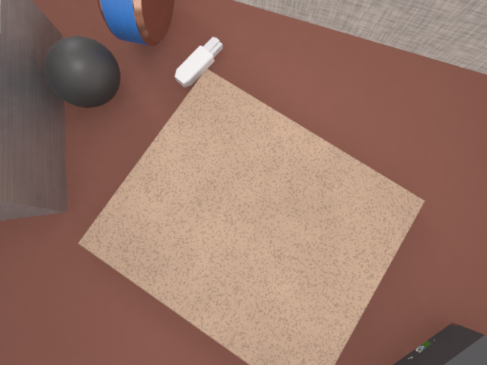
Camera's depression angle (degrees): 79
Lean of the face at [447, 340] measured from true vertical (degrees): 0
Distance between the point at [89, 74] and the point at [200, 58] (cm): 9.4
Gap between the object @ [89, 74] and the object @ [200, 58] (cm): 4.6
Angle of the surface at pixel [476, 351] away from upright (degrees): 90
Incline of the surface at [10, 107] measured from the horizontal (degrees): 90
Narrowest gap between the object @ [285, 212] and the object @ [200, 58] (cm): 0.9
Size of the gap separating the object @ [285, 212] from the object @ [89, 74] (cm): 5.2
